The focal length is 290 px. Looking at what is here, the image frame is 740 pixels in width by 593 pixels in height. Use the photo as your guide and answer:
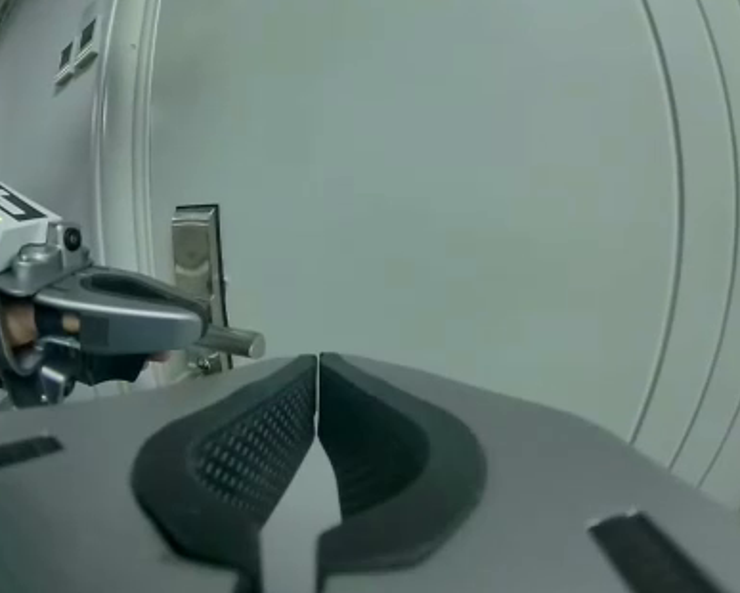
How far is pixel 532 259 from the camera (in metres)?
0.23

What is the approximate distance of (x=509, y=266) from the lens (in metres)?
0.23

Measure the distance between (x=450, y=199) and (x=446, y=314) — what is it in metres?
0.10

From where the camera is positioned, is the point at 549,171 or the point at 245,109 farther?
the point at 245,109

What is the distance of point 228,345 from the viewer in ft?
0.79

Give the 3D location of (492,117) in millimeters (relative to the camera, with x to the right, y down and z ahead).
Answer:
(105, -138, 199)

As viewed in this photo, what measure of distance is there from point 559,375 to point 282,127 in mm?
349

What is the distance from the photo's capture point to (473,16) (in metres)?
0.17

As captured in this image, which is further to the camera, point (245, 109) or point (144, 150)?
point (144, 150)

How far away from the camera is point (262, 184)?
261mm

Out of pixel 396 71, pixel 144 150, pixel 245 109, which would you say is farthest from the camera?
pixel 144 150

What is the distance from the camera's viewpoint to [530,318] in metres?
0.24

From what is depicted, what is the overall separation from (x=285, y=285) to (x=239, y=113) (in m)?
0.19

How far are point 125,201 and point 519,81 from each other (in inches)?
19.16

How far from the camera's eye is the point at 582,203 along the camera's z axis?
0.20 meters

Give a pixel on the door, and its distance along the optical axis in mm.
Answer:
[475, 180], 219 mm

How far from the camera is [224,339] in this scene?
0.803ft

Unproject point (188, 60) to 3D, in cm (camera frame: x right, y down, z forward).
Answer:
(-22.1, -28.3, 23.2)
